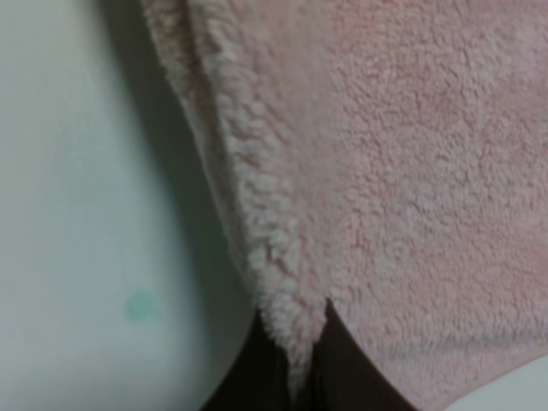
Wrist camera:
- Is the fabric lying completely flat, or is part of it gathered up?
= partly gathered up
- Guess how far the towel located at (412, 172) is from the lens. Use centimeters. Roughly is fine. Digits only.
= 16
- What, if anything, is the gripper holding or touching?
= a pink towel
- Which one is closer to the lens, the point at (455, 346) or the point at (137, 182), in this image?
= point at (137, 182)
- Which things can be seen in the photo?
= A fluffy pink cloth, dark gripper fingers and a pale surface with a small green spot are in view.
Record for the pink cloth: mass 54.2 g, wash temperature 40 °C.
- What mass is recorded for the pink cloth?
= The recorded mass of the pink cloth is 54.2 g.
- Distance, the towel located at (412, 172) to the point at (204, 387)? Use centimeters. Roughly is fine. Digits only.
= 9
